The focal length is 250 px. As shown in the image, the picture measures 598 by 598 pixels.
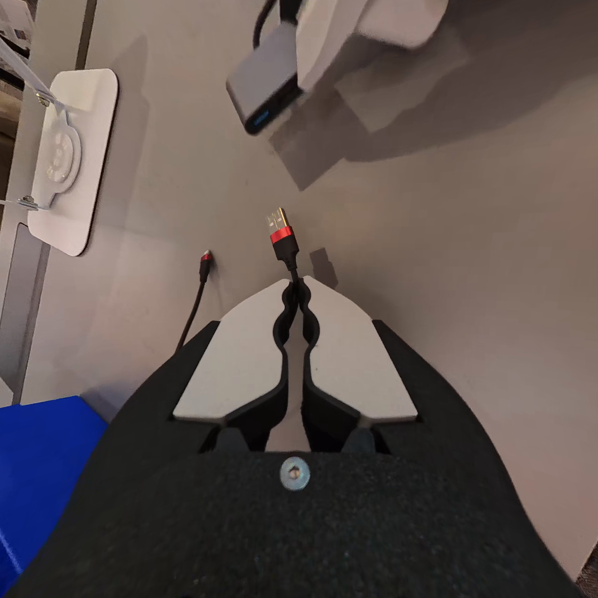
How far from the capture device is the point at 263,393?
0.07 meters

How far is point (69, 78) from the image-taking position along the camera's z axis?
32.9cm

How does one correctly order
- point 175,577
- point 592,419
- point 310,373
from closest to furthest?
point 175,577 < point 310,373 < point 592,419

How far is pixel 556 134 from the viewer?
5.08 inches

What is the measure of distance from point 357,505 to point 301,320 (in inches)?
5.74

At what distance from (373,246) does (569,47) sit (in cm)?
13.4

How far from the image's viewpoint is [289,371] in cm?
19.1

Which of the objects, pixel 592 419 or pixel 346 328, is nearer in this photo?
pixel 346 328

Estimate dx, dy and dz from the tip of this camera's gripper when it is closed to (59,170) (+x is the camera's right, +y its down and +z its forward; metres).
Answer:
(-0.307, -0.155, 0.179)

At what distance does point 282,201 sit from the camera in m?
0.20

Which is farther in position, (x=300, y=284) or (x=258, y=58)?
(x=258, y=58)

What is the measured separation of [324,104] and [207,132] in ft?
0.37

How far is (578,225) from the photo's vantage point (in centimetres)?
12.5

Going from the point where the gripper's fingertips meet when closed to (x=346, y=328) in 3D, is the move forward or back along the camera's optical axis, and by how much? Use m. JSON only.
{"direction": "back", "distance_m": 0.052}

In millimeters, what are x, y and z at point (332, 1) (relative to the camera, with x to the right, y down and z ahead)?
(14, -121, 102)

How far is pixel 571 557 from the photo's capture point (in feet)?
0.41

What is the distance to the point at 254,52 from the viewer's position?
6.22 inches

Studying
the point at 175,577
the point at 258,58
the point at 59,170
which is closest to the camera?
the point at 175,577

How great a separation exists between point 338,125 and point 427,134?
0.06 meters

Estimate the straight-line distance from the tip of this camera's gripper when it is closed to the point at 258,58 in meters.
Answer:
0.14

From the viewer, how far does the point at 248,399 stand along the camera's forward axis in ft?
0.22

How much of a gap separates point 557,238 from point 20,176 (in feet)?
2.14

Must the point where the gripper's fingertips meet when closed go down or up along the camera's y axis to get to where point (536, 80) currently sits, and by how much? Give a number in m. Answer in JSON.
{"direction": "up", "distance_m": 0.106}

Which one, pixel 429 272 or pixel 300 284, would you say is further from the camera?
pixel 429 272

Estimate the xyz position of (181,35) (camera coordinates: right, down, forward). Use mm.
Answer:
(-116, -260, 247)

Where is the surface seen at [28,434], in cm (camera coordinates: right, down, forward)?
(-25.6, 12.9, 23.7)

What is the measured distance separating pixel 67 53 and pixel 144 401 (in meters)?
0.53
